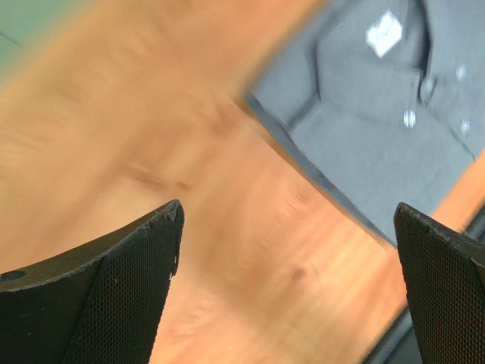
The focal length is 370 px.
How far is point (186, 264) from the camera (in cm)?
33.5
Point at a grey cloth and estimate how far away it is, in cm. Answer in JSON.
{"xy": [385, 121], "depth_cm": 35.1}
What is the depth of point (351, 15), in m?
0.357
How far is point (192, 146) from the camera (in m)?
0.334
